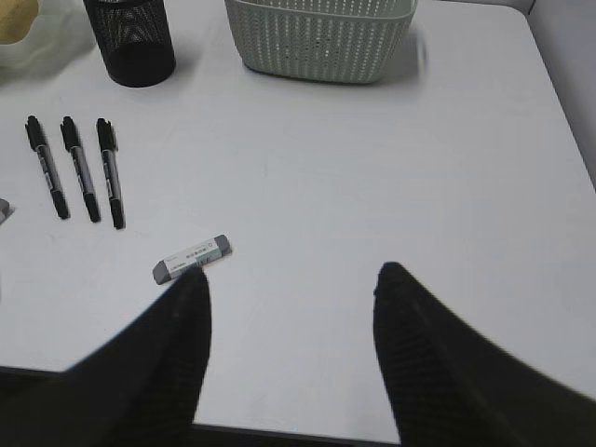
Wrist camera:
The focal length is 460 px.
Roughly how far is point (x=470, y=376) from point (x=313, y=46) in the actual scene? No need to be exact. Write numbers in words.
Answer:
Forty-five centimetres
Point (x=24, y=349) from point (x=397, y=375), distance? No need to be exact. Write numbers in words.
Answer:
Thirty-two centimetres
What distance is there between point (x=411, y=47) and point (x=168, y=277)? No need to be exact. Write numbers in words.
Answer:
Forty-one centimetres
